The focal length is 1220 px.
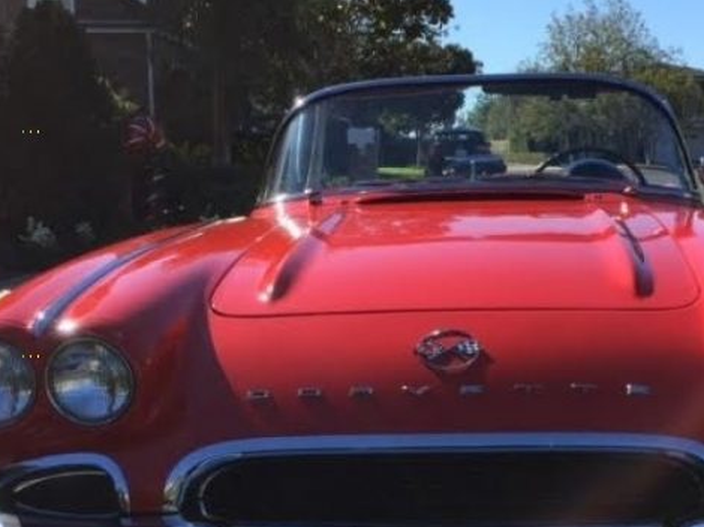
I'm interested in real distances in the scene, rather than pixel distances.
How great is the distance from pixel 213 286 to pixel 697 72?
5606 centimetres

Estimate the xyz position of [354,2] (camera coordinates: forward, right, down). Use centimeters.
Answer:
(2910, 8, -605)

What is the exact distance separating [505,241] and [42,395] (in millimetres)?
1135

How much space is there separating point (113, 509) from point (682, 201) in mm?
2118

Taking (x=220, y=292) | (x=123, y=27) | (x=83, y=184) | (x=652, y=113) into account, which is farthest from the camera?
(x=123, y=27)

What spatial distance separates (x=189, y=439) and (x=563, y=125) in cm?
240

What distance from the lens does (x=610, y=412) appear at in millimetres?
2257

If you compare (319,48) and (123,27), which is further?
(123,27)

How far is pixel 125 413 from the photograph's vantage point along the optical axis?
243 centimetres

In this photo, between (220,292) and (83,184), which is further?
(83,184)

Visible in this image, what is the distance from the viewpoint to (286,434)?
7.54ft

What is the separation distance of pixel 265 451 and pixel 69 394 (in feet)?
1.48

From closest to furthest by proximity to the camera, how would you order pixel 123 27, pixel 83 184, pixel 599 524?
pixel 599 524, pixel 83 184, pixel 123 27

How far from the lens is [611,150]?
4.24 meters

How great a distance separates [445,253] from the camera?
2.83m

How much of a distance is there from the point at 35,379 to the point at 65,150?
9.62 metres

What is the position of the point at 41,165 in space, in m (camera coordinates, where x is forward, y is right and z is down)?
(11.75, -2.88, -0.90)

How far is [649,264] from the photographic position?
2.72m

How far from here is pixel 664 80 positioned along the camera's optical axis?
153 ft

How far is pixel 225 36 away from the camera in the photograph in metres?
21.3

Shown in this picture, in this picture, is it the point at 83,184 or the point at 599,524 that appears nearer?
the point at 599,524

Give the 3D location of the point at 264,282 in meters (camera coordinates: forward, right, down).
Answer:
(2.75, -0.19, 0.04)

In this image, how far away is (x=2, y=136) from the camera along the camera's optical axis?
11.7 m
